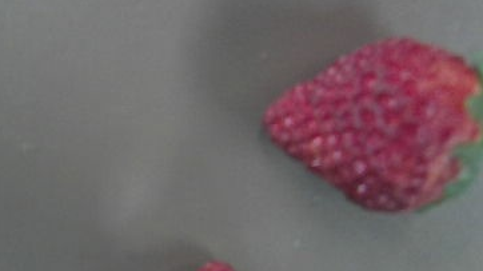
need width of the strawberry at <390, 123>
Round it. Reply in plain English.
The strawberry at <390, 123>: about 0.03 m.

